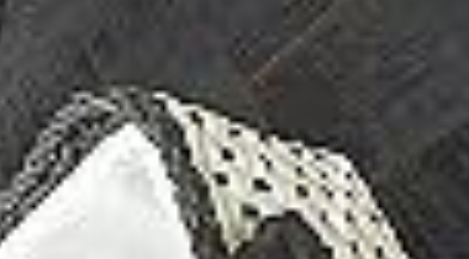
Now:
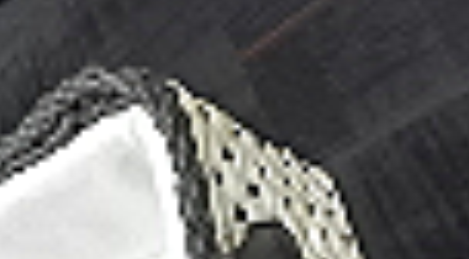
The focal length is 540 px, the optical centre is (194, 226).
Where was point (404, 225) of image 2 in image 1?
[444, 248]
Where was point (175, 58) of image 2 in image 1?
[177, 90]
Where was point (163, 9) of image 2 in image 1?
[158, 39]
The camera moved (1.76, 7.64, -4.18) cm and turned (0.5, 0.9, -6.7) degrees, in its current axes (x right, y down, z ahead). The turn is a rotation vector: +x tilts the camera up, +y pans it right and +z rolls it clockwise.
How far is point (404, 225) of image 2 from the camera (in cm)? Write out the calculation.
Match in image 1: (444, 248)
Lens distortion: small
Without the rotation = (444, 248) rotated by (-0.5, -0.9, 6.7) degrees = (429, 281)
Parallax in y = 281 - 225 = 56 px
Pixels from centre = 281 - 226 = 55 px
Depth = (focal length * move down - pixels from centre * move ahead) / parallax = (540 * 7.64 - 55 * (-4.18)) / 56 = (4125.6 - (-229.9)) / 56 = 4355.5 / 56 = 77.8 cm
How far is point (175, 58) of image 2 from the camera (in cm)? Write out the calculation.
Match in image 1: (177, 90)
Lens distortion: small
Without the rotation = (177, 90) rotated by (-0.5, -0.9, 6.7) degrees = (184, 93)
Parallax in y = 93 - 58 = 35 px
Pixels from centre = 93 - 226 = -133 px
Depth = (focal length * move down - pixels from centre * move ahead) / parallax = (540 * 7.64 - (-133) * (-4.18)) / 35 = (4125.6 - 555.94) / 35 = 3569.66 / 35 = 102.0 cm
